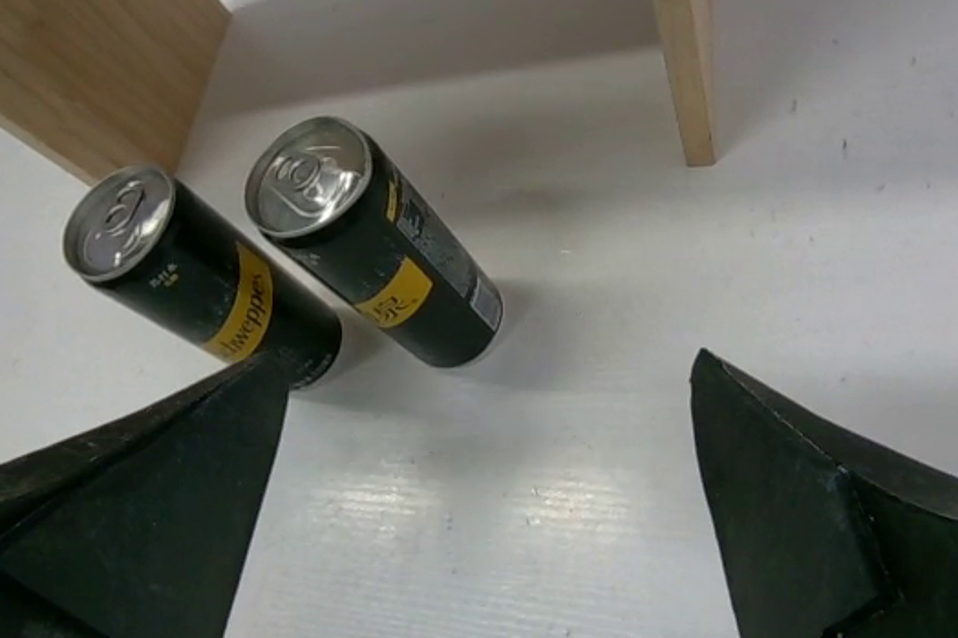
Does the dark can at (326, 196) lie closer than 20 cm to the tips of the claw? Yes.
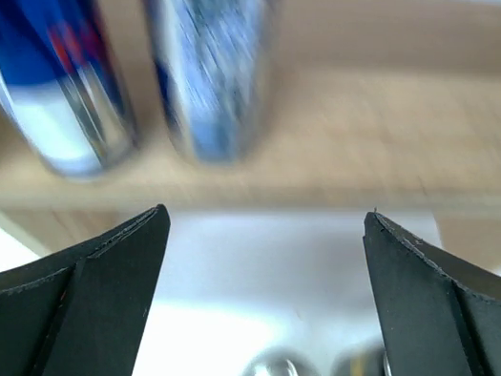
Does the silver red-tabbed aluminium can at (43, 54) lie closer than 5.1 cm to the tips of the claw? No.
